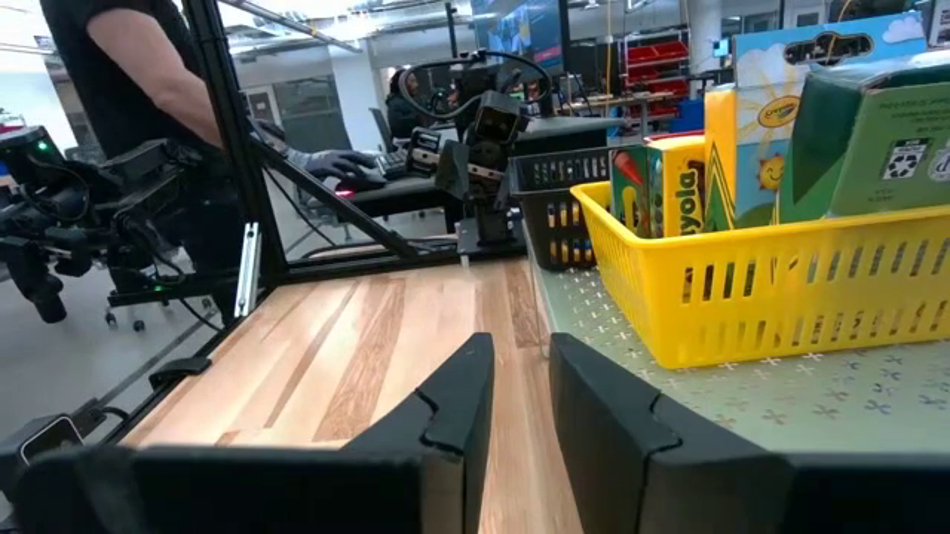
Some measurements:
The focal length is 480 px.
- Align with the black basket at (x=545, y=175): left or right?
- Right
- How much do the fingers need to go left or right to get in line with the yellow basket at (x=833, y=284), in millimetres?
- Right: 112 millimeters
